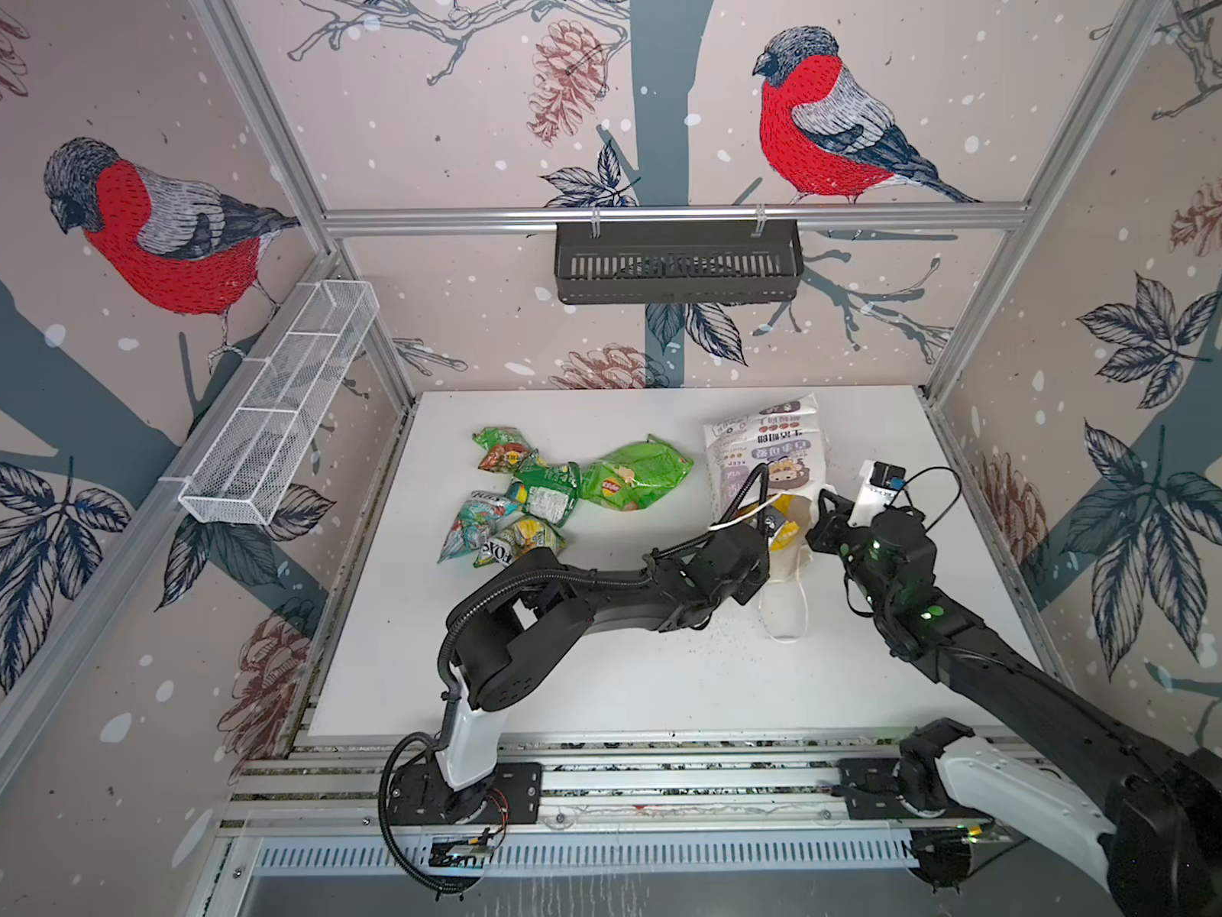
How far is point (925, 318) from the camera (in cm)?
112.1
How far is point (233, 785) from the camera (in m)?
0.753
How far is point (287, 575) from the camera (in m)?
0.878
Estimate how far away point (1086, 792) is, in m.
0.455
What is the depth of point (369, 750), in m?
0.812
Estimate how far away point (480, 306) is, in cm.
110.2
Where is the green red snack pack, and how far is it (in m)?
(505, 448), 1.056 m
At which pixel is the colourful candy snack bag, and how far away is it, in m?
(472, 524), 0.949 m
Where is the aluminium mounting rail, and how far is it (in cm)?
(685, 785), 76.1 cm
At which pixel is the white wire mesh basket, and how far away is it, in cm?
(237, 482), 70.0 cm
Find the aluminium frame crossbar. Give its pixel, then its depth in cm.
(890, 216), 94.8 cm
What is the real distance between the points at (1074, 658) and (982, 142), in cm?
82.9
